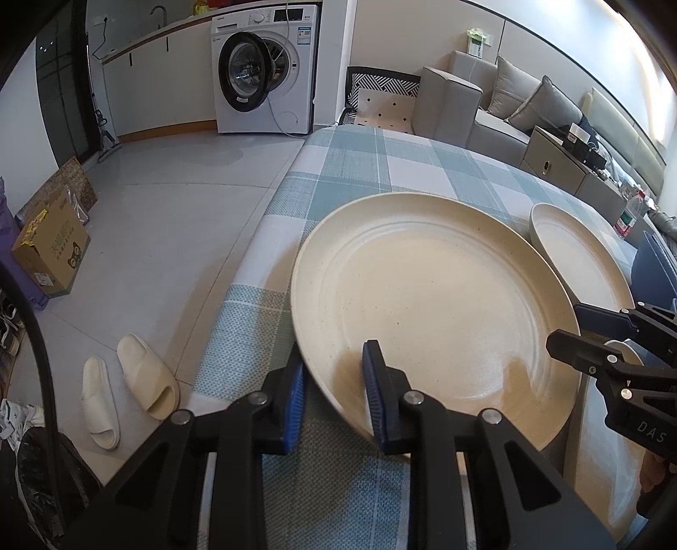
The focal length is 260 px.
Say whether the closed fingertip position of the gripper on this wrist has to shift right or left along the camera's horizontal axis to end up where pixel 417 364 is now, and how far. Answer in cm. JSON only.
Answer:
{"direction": "right", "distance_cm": 4.4}

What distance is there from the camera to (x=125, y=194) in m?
0.978

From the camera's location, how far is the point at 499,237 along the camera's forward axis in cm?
18.5

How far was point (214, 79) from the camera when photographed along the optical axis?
105.1 cm

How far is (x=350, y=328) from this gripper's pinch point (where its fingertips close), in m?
0.015

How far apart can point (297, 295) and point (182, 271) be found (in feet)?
2.519

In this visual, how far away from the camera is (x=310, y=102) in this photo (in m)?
1.210

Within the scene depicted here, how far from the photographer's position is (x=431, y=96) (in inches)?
43.31

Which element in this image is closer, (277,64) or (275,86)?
(277,64)

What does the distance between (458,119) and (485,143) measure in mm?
192

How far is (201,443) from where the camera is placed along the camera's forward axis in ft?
0.197

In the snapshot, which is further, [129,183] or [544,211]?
[129,183]

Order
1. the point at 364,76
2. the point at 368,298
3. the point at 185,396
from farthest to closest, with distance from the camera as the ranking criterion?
1. the point at 364,76
2. the point at 185,396
3. the point at 368,298

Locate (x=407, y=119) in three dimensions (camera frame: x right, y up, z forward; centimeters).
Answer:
(53.8, 122.8, 165.3)

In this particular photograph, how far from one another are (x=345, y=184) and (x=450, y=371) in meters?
0.191

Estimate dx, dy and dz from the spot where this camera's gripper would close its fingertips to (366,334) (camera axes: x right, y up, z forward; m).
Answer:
(0.016, 0.005, 0.010)

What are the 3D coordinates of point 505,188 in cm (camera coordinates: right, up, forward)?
(24.0, 13.1, 29.5)

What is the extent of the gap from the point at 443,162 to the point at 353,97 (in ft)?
5.676

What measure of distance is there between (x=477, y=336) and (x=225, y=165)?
1340 mm

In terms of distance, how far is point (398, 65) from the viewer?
4.365 feet

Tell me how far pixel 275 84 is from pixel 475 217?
1.447m

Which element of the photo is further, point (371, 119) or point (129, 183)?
point (371, 119)

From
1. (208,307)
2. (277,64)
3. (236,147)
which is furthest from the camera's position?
(236,147)

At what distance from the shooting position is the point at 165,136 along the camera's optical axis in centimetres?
144.7

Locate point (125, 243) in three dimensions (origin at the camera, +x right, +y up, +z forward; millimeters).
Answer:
(-840, 148, 775)

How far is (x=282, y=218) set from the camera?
0.201 meters

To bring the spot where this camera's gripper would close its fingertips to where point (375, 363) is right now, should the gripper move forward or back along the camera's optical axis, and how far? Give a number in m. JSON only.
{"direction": "back", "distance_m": 0.031}
